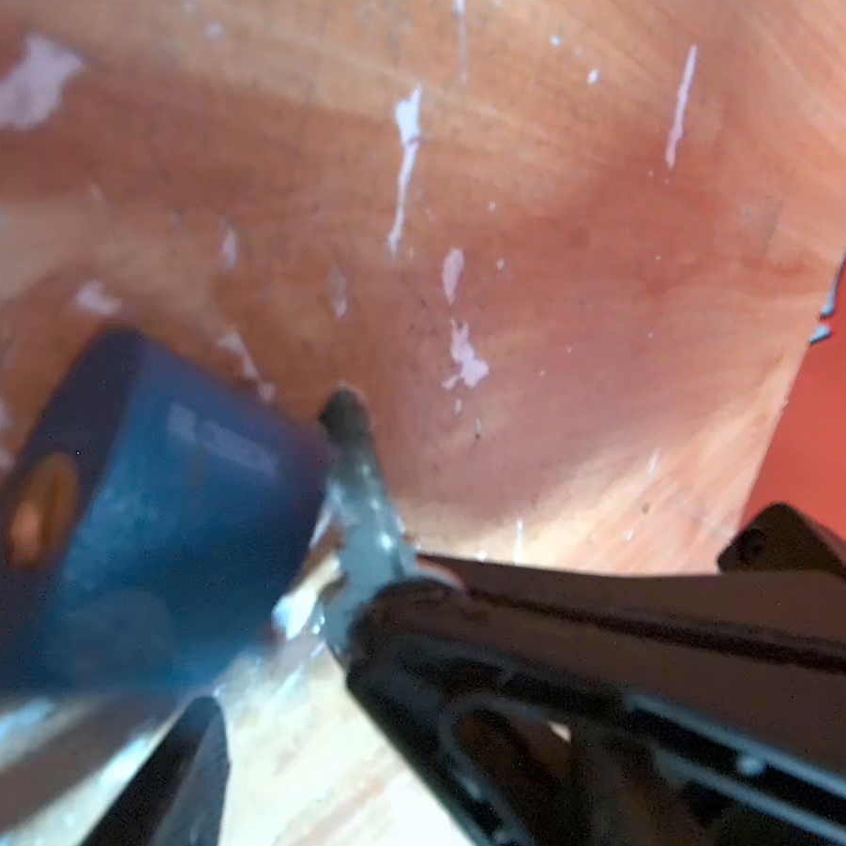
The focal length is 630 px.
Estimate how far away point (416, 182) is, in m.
0.099
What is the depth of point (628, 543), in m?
0.275
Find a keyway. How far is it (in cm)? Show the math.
Position in the image: (39, 507)
Edges: (19, 567), (69, 458)
Apparent size = sqrt((69 - 19)^2 + (567 - 458)^2) = 120 px
Actual size: about 1.1 cm
Depth = focal length * actual size / apparent size = 630 * 1.1 / 120 = 5.8 cm
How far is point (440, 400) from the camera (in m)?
0.126
